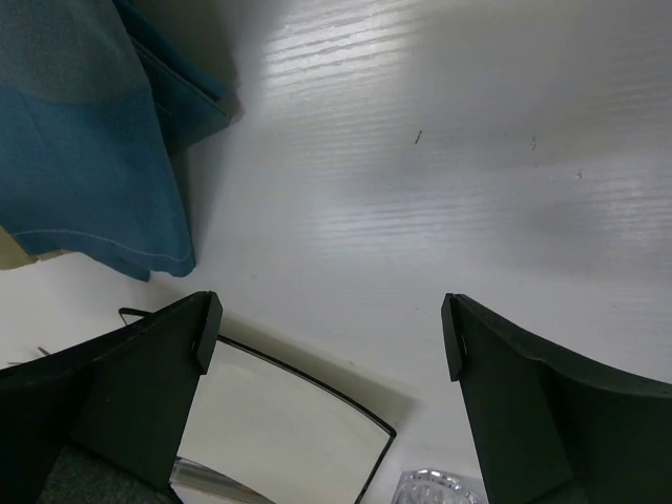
Q: is the worktop at pixel (473, 158) closer than 10 cm to the camera
A: Nope.
Q: Find a plate. Give the pixel, then the depth in cm.
A: (284, 441), 37 cm
